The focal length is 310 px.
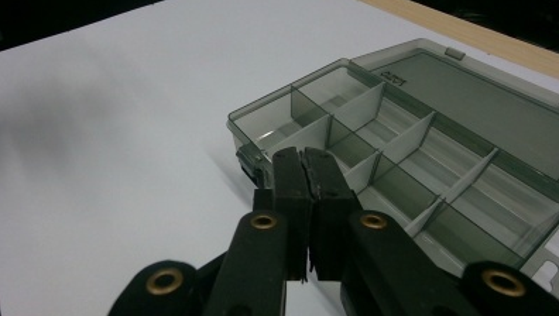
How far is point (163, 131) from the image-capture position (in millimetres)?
287

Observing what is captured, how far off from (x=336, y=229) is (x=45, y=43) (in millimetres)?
495

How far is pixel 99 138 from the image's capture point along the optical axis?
28.3 centimetres

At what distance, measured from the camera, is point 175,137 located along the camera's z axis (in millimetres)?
282

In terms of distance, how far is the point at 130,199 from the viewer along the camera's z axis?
23.9 cm

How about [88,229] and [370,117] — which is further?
[370,117]

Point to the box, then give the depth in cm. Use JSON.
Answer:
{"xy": [412, 148], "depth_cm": 25.4}

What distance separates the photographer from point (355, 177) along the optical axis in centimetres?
20.9

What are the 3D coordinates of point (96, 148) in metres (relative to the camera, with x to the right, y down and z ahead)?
(-0.167, -0.008, 0.275)

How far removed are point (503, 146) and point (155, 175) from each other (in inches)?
11.53

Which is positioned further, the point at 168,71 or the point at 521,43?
the point at 521,43

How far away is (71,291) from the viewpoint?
0.640 ft

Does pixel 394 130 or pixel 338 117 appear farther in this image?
pixel 394 130

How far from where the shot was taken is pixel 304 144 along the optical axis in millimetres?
238

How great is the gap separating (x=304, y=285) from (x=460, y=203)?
13.0cm

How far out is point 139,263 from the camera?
0.206 meters

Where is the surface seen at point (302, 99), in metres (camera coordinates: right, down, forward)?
(0.019, -0.048, 0.254)

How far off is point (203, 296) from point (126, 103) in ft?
0.999
